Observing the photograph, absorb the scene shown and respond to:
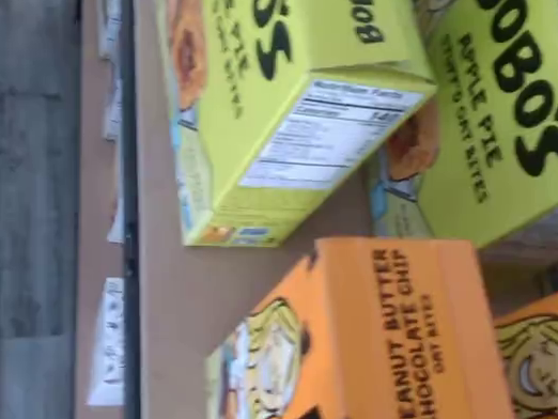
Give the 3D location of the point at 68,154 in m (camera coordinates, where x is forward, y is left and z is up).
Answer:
(1.113, 0.356, 0.093)

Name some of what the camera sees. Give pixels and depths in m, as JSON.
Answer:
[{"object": "orange box", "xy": [382, 357], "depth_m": 0.160}]

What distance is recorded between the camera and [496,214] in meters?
0.258

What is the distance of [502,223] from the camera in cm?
25.4

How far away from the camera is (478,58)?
0.276 metres

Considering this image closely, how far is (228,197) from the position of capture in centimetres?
26.8

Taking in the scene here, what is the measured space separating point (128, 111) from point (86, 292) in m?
0.621

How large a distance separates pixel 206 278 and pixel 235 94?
10.4 cm

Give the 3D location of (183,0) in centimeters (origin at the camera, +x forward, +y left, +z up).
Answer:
(31.0, 4.5, 9.9)

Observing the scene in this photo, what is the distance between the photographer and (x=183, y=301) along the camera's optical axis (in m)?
0.307

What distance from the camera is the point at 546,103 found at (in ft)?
0.776

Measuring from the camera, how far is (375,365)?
6.25 inches

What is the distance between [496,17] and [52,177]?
3.091ft

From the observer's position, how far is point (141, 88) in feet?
1.155

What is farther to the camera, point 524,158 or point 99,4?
point 99,4

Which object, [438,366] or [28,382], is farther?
[28,382]

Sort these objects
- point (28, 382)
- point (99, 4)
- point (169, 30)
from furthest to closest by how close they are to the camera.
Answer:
point (99, 4), point (28, 382), point (169, 30)

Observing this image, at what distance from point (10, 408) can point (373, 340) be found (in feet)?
2.938
